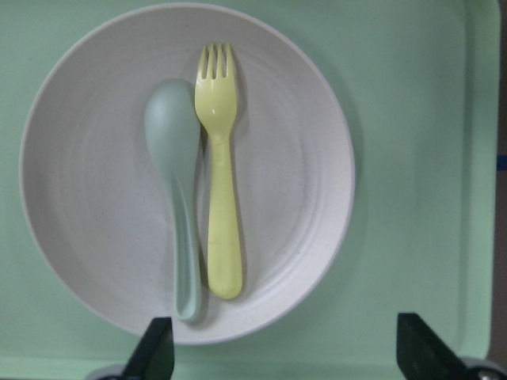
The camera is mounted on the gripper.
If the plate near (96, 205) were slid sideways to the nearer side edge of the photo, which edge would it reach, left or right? left
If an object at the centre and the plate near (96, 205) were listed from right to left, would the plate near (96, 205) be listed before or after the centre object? after
